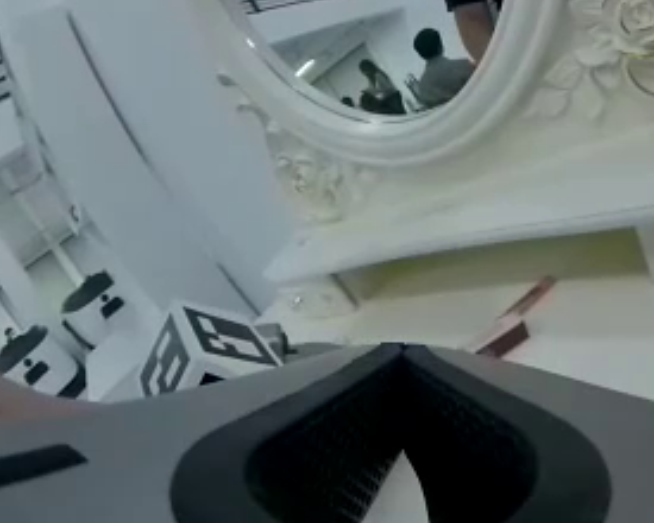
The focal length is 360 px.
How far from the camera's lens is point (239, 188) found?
888 mm

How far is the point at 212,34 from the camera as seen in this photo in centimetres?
51.0

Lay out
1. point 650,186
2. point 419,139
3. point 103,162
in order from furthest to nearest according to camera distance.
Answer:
point 103,162 → point 419,139 → point 650,186

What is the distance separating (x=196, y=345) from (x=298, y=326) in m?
0.434

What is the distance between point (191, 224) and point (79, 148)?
444mm

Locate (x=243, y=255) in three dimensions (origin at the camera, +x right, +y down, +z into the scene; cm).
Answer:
(-25.3, -1.4, 112.8)

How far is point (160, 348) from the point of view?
226mm

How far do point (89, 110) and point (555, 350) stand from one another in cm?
138.7

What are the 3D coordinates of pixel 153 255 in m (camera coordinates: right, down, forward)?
(-0.574, -0.003, 1.198)

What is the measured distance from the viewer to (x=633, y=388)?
0.617 feet

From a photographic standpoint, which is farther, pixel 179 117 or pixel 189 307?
pixel 179 117

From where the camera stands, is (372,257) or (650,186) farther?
(372,257)

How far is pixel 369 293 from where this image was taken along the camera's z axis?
549 millimetres

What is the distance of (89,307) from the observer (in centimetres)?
231.9

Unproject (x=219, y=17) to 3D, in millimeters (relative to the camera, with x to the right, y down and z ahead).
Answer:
(-191, -376, 495)

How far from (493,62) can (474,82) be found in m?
0.030

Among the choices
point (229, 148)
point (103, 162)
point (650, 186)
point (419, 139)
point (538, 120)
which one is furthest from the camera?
point (103, 162)

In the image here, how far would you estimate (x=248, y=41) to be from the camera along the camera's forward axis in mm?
507

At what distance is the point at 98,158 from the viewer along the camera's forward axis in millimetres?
1097

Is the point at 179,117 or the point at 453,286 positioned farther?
the point at 179,117

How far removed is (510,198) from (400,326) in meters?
0.206

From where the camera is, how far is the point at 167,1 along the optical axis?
639 mm

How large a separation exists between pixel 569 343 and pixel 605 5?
11.16 inches
